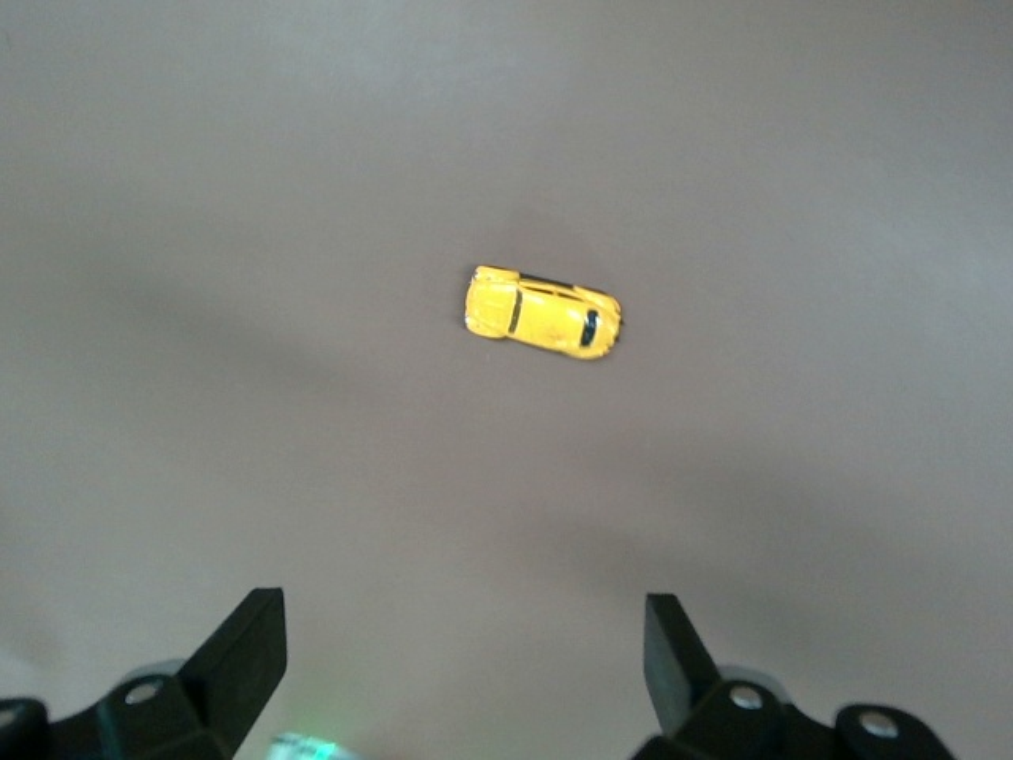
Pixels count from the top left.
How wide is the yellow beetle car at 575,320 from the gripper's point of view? Somewhere near 4.5 cm.
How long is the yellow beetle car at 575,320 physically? 10.5 cm.
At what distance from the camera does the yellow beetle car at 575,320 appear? That's 40.0 cm.
